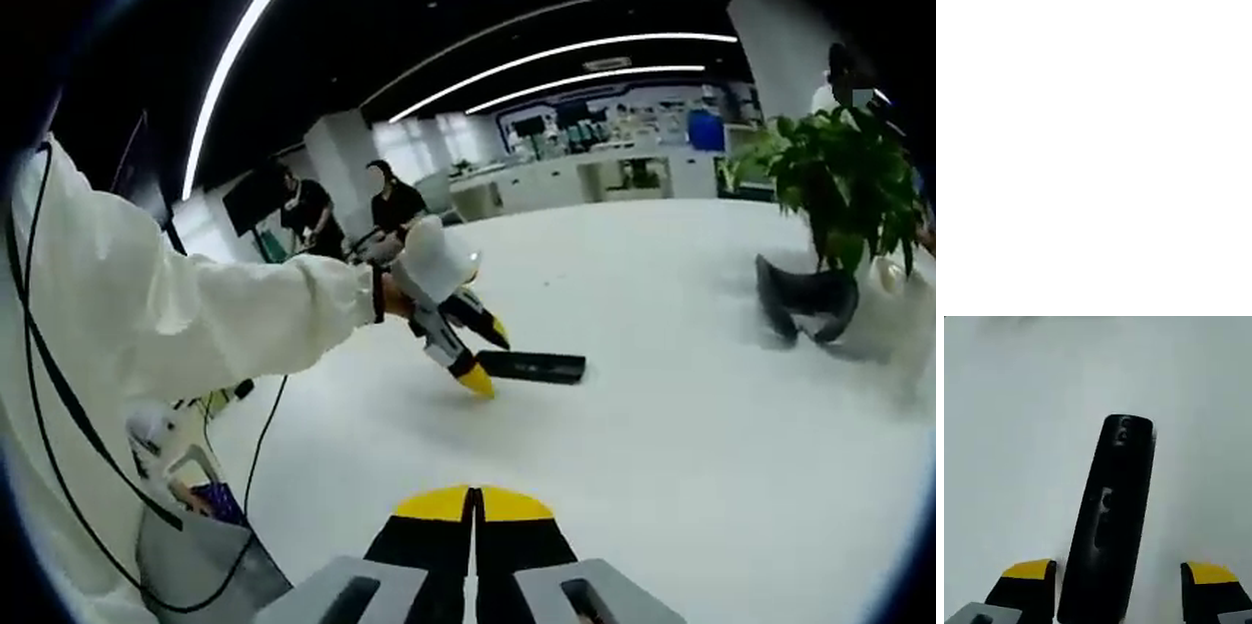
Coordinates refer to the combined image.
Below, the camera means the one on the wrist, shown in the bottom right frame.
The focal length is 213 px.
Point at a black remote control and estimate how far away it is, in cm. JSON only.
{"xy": [1107, 525], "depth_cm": 13.4}
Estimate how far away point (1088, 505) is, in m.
0.143
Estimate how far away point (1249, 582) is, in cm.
11.9
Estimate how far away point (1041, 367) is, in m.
0.227
